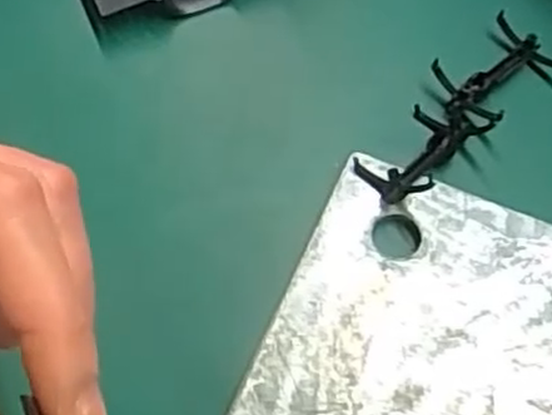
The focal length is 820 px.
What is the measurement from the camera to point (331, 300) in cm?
29.5

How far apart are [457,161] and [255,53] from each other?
9.6 cm

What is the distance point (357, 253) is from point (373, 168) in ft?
0.12

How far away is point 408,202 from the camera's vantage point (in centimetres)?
31.4

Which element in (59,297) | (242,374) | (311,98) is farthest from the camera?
(311,98)

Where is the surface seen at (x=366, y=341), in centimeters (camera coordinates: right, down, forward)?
(3.1, 4.6, 28.8)

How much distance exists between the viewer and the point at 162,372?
0.927 feet

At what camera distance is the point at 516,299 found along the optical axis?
0.30 metres

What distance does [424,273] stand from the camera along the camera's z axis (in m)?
0.30

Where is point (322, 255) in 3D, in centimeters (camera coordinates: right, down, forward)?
(1.7, 1.7, 30.4)

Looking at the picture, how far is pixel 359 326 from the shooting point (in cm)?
29.1

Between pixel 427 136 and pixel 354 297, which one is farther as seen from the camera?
pixel 427 136

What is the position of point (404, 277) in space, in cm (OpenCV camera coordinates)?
(4.6, 2.5, 30.0)

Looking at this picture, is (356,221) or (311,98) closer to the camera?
(356,221)

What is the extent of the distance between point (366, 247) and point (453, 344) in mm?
46

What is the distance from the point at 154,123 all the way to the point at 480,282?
142 mm

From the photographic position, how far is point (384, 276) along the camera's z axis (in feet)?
0.99

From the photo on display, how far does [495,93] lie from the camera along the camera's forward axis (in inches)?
13.48

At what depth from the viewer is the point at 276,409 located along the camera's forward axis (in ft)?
0.91

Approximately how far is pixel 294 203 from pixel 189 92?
7.1cm

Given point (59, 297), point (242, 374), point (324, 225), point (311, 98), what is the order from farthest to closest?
point (311, 98), point (324, 225), point (242, 374), point (59, 297)

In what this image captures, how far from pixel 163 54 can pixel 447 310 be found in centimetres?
16.1
